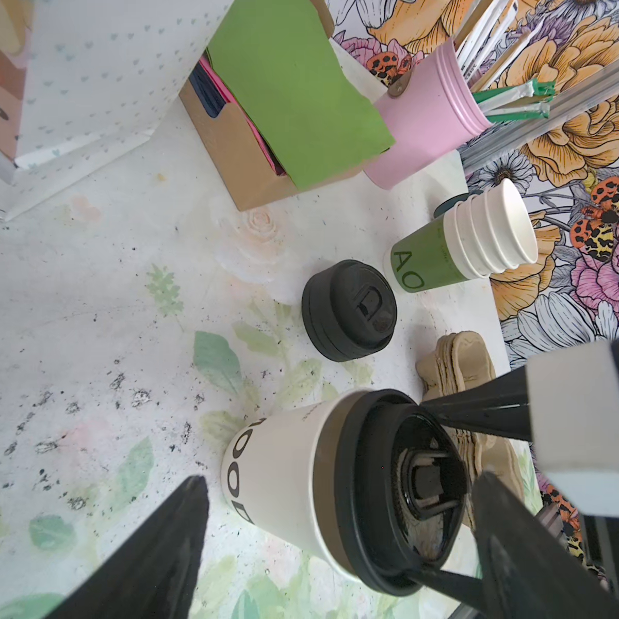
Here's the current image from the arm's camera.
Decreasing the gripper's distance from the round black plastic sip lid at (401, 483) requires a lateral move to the right.
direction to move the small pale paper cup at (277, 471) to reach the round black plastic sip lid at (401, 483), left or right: right
